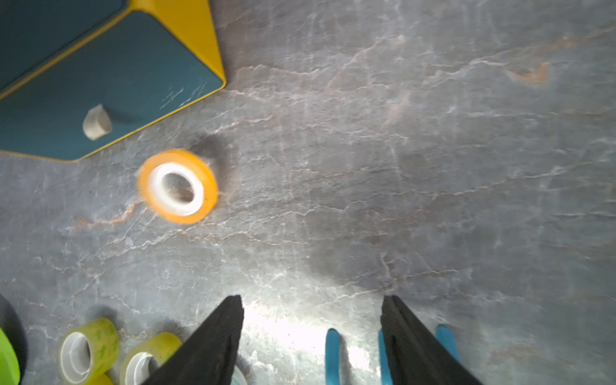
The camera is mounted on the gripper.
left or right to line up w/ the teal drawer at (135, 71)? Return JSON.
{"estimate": "left"}
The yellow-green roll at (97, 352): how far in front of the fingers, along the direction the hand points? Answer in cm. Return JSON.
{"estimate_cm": 3.6}
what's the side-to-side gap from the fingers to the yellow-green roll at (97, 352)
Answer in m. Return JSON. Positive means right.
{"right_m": -0.171}
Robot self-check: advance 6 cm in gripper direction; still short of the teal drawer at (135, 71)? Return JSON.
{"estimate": true}
